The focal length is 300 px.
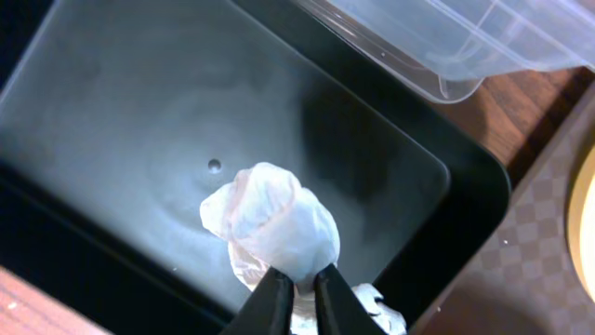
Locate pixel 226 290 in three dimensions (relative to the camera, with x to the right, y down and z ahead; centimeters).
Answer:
(-4.7, 7.9, 19.4)

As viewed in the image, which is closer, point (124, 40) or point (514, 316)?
point (124, 40)

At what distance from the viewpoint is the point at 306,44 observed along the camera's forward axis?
0.545 feet

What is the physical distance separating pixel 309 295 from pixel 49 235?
173 mm

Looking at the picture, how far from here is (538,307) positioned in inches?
7.71

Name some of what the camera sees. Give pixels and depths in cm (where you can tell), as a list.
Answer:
- crumpled white scrap (274,223)
- shallow black tray (139,111): 17.8 cm

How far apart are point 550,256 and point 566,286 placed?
2.4 cm

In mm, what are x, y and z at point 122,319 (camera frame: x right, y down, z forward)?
(-96, 81, 161)

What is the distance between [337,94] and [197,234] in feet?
0.40

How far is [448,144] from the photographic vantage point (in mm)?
160

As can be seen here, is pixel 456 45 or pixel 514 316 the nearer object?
pixel 456 45

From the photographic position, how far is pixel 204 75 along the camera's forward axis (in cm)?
17.5

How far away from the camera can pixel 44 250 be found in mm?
165

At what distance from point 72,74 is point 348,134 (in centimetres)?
16.5

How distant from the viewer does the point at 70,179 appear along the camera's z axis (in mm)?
183

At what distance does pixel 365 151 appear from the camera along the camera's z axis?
0.18m

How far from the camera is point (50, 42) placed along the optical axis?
173mm
